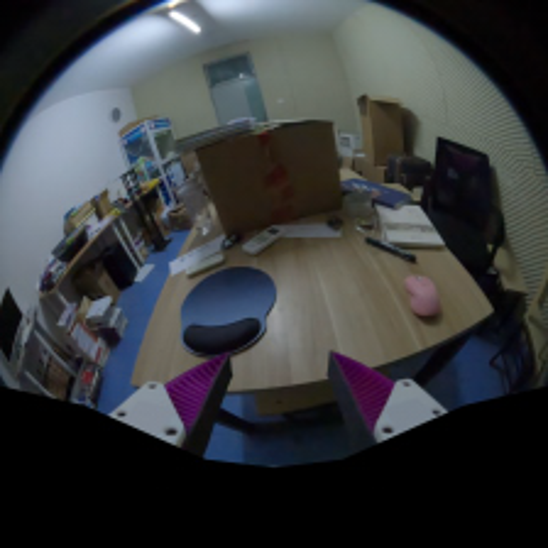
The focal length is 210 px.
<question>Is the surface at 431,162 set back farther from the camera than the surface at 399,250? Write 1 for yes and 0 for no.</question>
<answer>1</answer>
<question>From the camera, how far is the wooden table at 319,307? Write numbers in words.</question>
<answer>Forty centimetres.</answer>
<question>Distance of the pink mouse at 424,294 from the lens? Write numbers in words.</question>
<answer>Thirty-two centimetres.</answer>
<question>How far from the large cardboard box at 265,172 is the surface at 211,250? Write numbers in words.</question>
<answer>Twenty-nine centimetres.</answer>
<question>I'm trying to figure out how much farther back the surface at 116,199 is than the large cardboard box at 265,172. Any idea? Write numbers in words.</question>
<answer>One hundred seventy-three centimetres.</answer>
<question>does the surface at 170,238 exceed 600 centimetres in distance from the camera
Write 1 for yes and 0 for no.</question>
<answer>0</answer>
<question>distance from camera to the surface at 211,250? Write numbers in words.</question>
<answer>Sixty-six centimetres.</answer>
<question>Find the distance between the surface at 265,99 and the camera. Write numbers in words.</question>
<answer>Two hundred seventy-three centimetres.</answer>
